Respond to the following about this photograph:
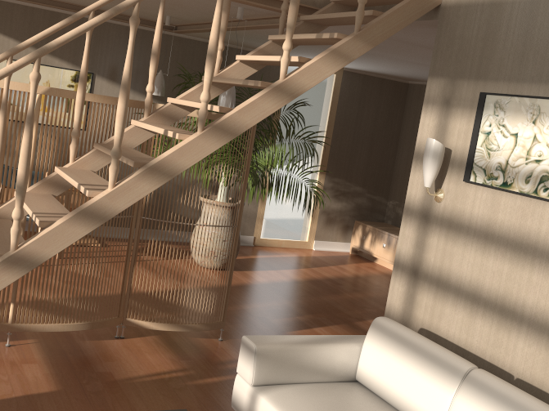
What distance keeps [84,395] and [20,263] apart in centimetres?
101

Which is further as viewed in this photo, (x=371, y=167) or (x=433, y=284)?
(x=371, y=167)

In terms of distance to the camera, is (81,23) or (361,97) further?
(361,97)

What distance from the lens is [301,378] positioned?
369 centimetres

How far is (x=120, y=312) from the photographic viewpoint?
5005 mm

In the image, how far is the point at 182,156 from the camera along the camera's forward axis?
3.68 metres

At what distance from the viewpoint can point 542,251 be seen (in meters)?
3.45

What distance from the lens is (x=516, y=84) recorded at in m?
3.68

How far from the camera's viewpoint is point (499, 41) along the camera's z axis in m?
3.80

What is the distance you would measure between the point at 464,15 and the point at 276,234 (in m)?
5.55

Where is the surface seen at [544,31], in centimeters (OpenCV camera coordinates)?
(133, -86, 354)

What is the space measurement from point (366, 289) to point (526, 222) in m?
4.29

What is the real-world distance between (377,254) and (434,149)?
17.4ft

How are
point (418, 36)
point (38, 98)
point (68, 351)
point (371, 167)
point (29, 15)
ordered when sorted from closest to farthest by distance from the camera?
point (38, 98), point (68, 351), point (418, 36), point (29, 15), point (371, 167)

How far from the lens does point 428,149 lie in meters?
4.01

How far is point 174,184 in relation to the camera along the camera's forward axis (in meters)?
8.53

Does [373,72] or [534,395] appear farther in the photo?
[373,72]

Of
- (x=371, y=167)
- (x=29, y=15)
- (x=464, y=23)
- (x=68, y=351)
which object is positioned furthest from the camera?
(x=371, y=167)

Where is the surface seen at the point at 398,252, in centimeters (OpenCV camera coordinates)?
(75, 28, 440)

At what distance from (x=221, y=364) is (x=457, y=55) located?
2.49m

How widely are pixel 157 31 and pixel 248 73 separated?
66 centimetres

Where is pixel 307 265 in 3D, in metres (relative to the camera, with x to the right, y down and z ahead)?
(0.38, 0.71, 8.48)

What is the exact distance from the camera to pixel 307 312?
648 cm
